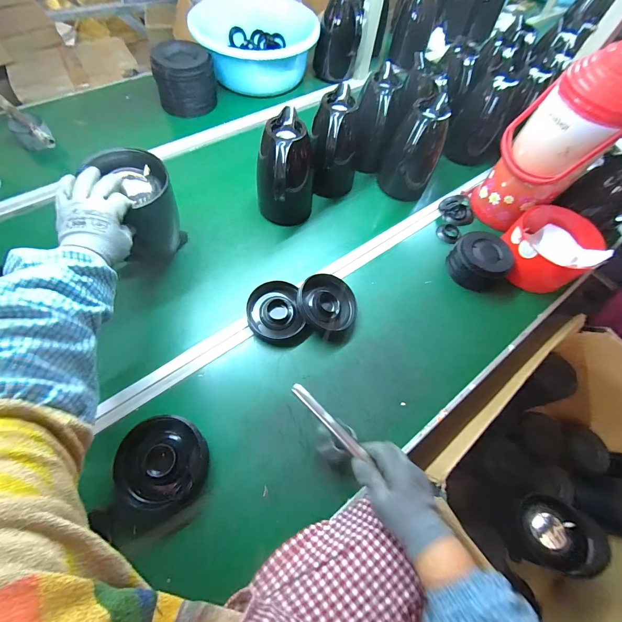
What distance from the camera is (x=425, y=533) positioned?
0.356 m

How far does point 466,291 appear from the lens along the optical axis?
661 millimetres

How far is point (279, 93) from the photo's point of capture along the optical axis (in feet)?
3.189

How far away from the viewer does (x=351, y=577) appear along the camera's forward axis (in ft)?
1.186

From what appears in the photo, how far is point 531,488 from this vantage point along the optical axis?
81.9 cm

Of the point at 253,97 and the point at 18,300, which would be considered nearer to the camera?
the point at 18,300

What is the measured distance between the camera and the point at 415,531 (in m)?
0.358

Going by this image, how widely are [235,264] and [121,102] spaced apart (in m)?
0.664

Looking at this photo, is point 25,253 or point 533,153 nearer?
point 25,253

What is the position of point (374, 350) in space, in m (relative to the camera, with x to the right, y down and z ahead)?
(0.123, 0.076, 0.582)

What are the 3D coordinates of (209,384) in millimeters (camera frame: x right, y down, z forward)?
(-181, 130, 530)

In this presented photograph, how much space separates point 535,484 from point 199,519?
883 millimetres

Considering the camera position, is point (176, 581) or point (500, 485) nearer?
point (176, 581)

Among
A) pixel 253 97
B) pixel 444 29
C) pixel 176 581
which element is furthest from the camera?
pixel 444 29

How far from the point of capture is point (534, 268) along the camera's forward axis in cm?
66.3

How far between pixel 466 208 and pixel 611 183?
10.80 inches

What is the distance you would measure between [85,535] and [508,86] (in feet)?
3.435

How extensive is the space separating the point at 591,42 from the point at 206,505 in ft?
3.493

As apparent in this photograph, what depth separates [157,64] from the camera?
75.6cm

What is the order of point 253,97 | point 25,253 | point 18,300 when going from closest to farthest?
point 18,300
point 25,253
point 253,97

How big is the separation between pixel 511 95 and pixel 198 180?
822 mm

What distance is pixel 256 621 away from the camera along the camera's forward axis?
0.259 m

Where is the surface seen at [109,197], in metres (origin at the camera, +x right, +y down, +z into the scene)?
(-0.282, -0.159, 0.417)
